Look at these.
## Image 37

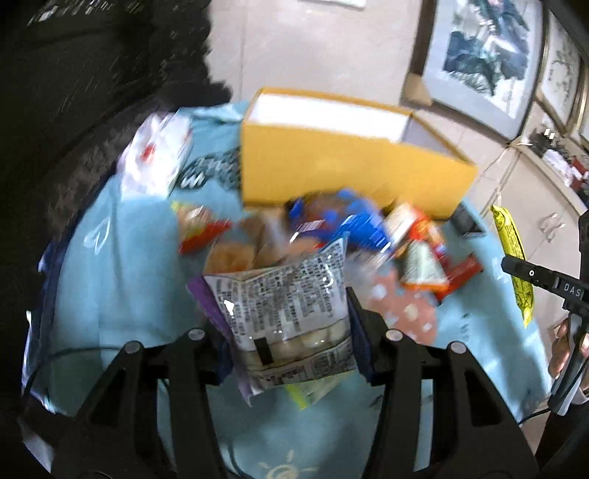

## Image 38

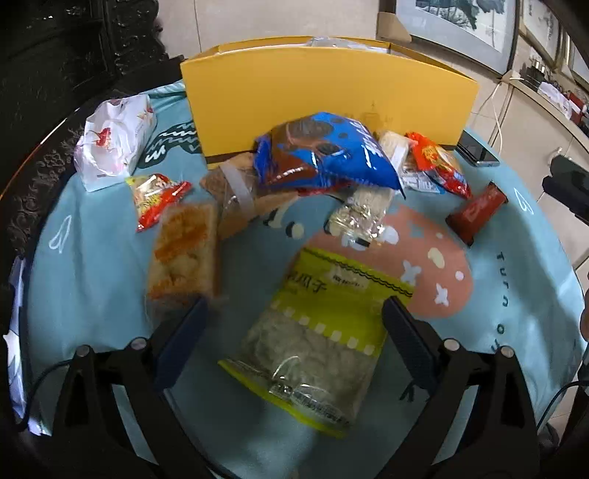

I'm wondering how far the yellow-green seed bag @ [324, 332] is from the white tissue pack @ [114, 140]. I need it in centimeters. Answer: The distance is about 33.6 centimetres.
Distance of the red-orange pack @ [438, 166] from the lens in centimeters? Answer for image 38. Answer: I'd say 18.4 centimetres.
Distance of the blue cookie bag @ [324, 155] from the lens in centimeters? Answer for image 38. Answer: The camera is 13.4 centimetres from the blue cookie bag @ [324, 155].
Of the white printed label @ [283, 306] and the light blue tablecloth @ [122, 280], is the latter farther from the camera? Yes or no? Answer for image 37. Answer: Yes
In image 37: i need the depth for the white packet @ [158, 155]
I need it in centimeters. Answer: 28.4 centimetres, roughly.
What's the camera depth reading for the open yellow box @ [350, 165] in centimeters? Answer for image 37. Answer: The open yellow box @ [350, 165] sits about 24.2 centimetres away.
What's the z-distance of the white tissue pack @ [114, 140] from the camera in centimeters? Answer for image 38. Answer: About 21.7 centimetres.
